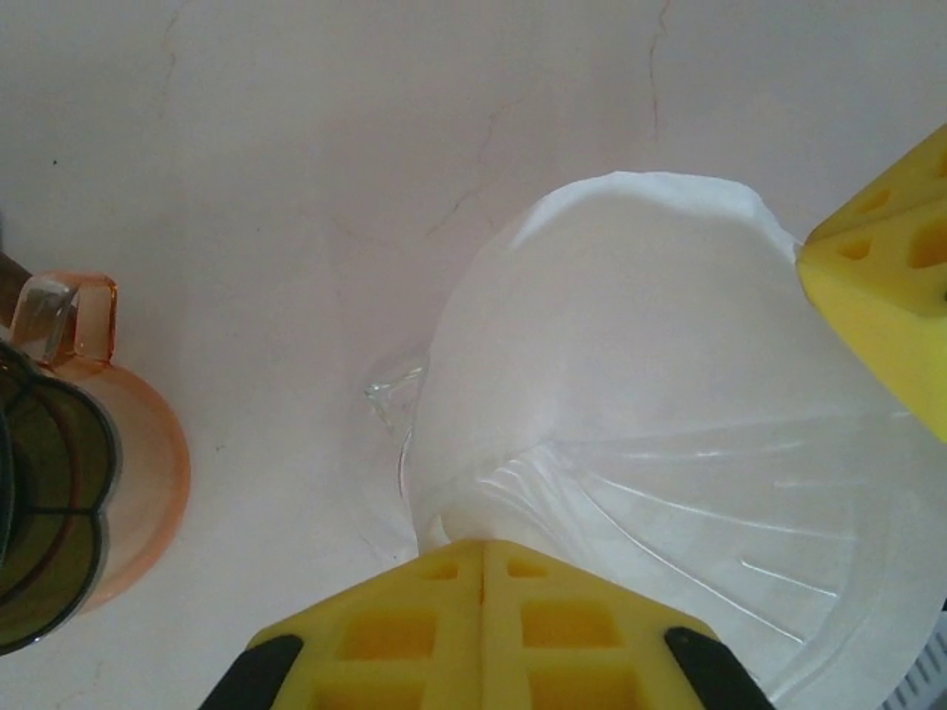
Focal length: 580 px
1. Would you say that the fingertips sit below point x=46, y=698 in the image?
No.
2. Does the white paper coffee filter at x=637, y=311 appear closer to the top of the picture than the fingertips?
Yes.
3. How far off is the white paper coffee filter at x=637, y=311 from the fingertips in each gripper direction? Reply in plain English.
To get to the white paper coffee filter at x=637, y=311: 0.034 m right, 0.025 m up and 0.051 m forward.
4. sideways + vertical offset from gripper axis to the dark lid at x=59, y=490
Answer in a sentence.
To line the gripper up with the dark lid at x=59, y=490 in its own frame, it should move 0.119 m left and 0.033 m down.
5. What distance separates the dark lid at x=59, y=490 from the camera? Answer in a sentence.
The camera is 0.163 m from the dark lid at x=59, y=490.
